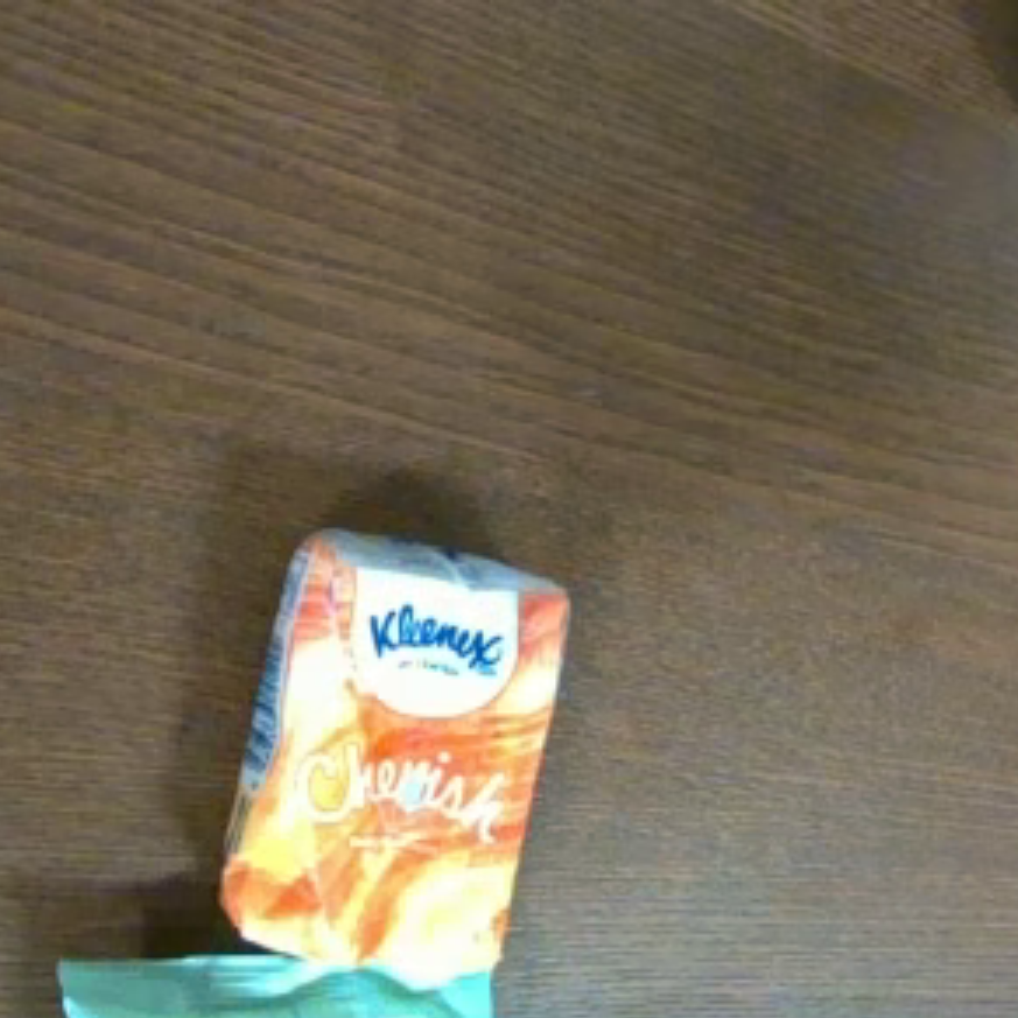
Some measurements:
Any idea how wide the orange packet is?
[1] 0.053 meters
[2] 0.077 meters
[1]
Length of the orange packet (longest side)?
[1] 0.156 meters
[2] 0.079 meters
[2]
